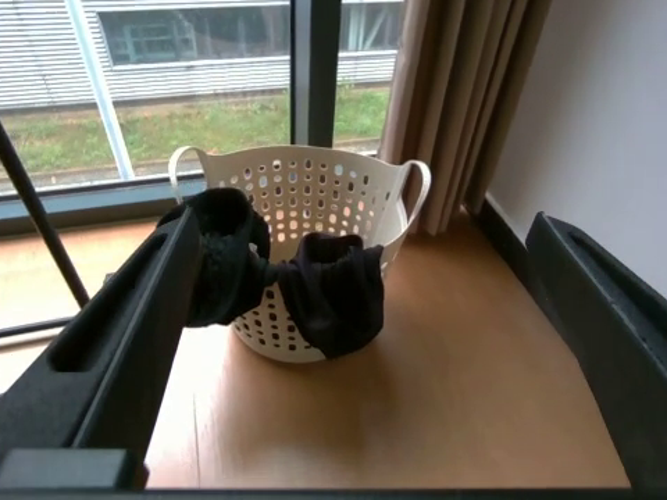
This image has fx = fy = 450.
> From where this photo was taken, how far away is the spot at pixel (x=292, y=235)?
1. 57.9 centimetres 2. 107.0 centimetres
2
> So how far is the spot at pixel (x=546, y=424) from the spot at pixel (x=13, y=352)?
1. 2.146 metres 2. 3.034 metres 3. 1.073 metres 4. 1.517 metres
3
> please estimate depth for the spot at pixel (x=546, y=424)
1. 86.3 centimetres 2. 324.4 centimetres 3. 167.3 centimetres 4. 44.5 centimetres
1
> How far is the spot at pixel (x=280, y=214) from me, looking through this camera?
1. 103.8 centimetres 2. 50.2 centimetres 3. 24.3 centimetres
1
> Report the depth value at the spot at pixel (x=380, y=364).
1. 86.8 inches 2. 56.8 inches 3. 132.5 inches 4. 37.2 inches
4
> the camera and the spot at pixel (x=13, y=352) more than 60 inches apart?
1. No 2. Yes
1
